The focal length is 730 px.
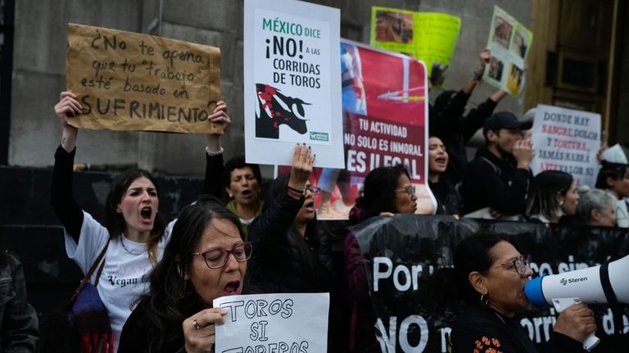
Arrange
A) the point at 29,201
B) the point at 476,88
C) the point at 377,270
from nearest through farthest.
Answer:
the point at 377,270, the point at 29,201, the point at 476,88

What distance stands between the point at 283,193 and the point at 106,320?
3.63ft

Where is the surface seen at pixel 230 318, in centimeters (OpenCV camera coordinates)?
(-26, 44, 227)

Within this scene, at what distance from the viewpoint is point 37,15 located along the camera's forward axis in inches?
238

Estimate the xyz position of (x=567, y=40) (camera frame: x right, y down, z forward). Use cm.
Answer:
(337, -181, 972)

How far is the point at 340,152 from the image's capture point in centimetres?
420

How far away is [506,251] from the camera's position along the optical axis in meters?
3.28

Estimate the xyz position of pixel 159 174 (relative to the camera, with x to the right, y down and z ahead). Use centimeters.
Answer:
(-130, -1, 612)

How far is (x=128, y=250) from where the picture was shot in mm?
3936

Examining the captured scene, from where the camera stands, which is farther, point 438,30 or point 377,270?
point 438,30

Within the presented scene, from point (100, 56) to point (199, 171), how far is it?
279 cm

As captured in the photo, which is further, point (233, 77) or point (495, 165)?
point (233, 77)

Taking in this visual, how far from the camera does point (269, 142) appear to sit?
12.9 ft

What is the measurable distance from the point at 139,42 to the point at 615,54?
8545 millimetres

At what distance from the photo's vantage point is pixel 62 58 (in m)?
6.17

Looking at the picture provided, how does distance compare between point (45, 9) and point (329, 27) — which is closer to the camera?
point (329, 27)

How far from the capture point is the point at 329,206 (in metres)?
5.02

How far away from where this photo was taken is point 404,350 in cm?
401

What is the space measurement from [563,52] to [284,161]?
6843mm

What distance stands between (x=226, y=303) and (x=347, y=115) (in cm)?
299

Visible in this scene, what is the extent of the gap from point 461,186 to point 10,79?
376cm

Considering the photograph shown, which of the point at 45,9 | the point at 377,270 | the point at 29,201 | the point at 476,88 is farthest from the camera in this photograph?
the point at 476,88

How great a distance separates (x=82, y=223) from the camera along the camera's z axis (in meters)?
3.88
